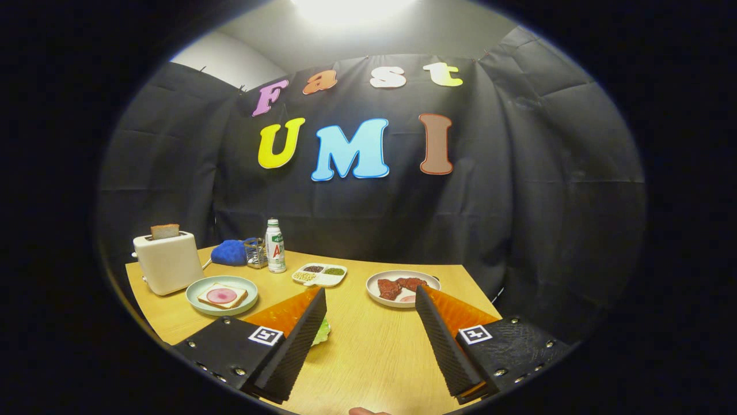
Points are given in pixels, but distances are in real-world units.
point-to-point distance the point at 420,123–the point at 282,148: 67cm
the point at 428,213 distance to camera: 64cm
distance between the point at 281,253 and the point at 428,213: 50cm
line length the point at 326,135 to the point at 388,204: 44cm
distance from camera to the point at 435,204: 63cm
more distant of the point at 281,253 / the point at 388,204: The point at 388,204
the point at 326,135 rearward offset from the point at 420,123: 14cm
